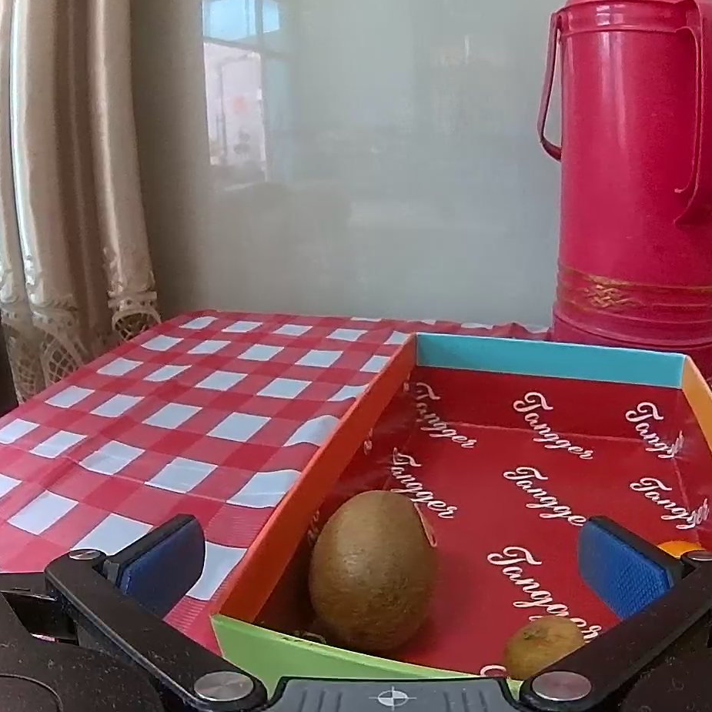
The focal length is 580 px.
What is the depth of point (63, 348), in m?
0.57
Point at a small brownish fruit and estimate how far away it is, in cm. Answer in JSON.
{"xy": [549, 636], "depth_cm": 16.7}
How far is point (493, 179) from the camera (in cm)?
52.6
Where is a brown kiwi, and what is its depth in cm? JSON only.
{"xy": [374, 556], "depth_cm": 17.6}
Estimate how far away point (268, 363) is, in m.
0.46
